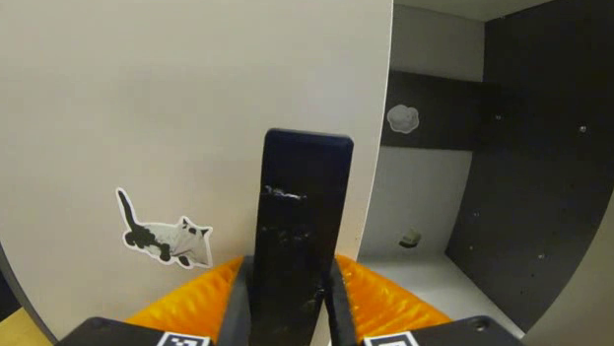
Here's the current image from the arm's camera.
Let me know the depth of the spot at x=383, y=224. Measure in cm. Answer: about 49.2 centimeters
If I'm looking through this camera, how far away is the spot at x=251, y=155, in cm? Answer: about 14.2 centimeters
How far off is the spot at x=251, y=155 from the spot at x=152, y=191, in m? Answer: about 0.056 meters
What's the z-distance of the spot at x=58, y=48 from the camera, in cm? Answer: about 11.8 centimeters
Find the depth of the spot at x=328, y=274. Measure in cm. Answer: about 12.4 centimeters
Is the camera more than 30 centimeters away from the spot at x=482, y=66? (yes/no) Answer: yes
